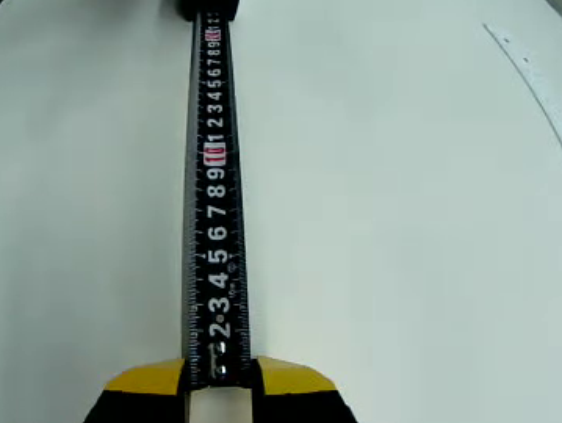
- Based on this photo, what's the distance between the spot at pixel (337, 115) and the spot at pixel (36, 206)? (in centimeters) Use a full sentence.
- Measured point to point, the spot at pixel (337, 115) and the spot at pixel (36, 206) are 17.7 cm apart.
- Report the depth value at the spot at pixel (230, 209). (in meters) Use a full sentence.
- From where the picture was taken, the spot at pixel (230, 209) is about 0.134 m away.
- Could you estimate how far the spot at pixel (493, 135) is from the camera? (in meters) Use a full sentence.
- The spot at pixel (493, 135) sits 0.217 m from the camera.
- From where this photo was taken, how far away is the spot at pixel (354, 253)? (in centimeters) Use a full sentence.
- The spot at pixel (354, 253) appears at a camera distance of 15.7 cm.
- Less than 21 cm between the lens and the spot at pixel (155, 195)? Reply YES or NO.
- YES
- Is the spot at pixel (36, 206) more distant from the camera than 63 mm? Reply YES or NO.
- YES
